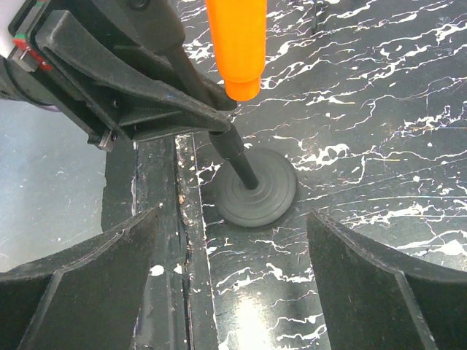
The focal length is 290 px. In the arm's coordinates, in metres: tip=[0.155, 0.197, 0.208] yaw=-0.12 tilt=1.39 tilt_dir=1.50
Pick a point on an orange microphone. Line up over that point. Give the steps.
Orange microphone: pixel (237, 21)
Where the gripper would land: (278, 281)
Error right in the picture ≈ 0.015 m (measured parallel to the ground, though from here the point appears left of the landing spot)
Error up in the picture ≈ 0.093 m
Picture right, in the arm's axes = (cos(yaw), sin(yaw)) = (cos(-0.12), sin(-0.12)) = (0.993, -0.120)
Picture up, in the arm's axes = (-sin(yaw), cos(yaw)) = (0.120, 0.993)
Move = error right × picture right + error up × picture up = 0.015 × (0.993, -0.120) + 0.093 × (0.120, 0.993) = (0.026, 0.091) m
New position = tip + move = (0.155, 0.197) + (0.026, 0.091) = (0.181, 0.288) m
Length of the move = √(0.026² + 0.091²) = 0.095 m
Lined up already (within 0.02 m)? 0.095 ≥ 0.02, so no
